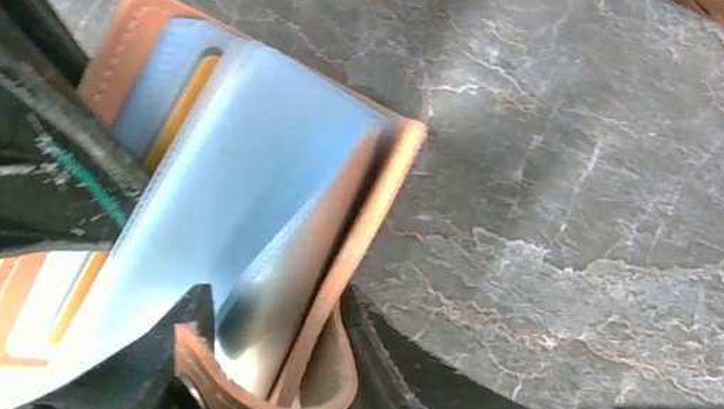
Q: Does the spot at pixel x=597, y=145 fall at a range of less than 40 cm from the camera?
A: Yes
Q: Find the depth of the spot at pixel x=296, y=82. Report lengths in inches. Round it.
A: 5 in
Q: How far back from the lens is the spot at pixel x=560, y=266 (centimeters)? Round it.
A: 17 cm
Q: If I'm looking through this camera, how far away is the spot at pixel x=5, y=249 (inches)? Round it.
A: 5 in
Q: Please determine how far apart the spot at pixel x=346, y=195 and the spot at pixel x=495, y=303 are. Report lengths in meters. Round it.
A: 0.08 m
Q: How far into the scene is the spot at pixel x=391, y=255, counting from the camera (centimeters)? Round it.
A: 18 cm
